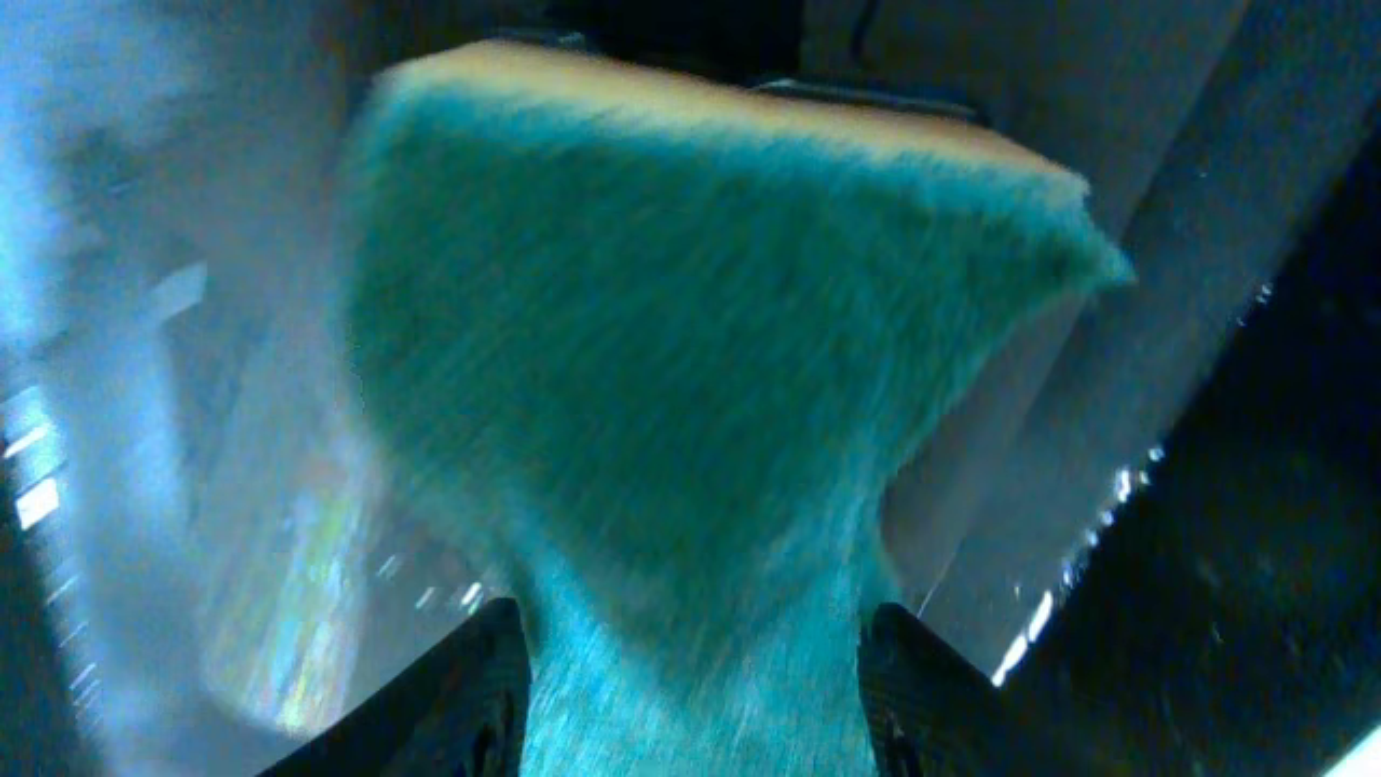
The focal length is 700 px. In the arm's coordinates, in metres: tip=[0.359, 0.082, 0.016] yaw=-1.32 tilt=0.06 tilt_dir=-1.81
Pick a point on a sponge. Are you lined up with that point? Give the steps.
Sponge: at (698, 279)
Going straight down, the gripper lands at: (689, 638)
Offset right in the picture ~ 0.001 m
Offset up in the picture ~ 0.055 m
Picture right, in the arm's axes = (cos(yaw), sin(yaw)) = (cos(-1.32), sin(-1.32)) = (0.248, -0.969)
Picture up, in the arm's axes = (-sin(yaw), cos(yaw)) = (0.969, 0.248)
Move = offset right * picture right + offset up * picture up = 0.001 * (0.248, -0.969) + 0.055 * (0.969, 0.248) = (0.054, 0.013) m
Target = tip + move = (0.359, 0.082) + (0.054, 0.013) = (0.413, 0.095) m
Distance to move = sqrt(0.054**2 + 0.013**2) = 0.056 m
Lined up (within 0.02 m)? 0.056 >= 0.02, so no
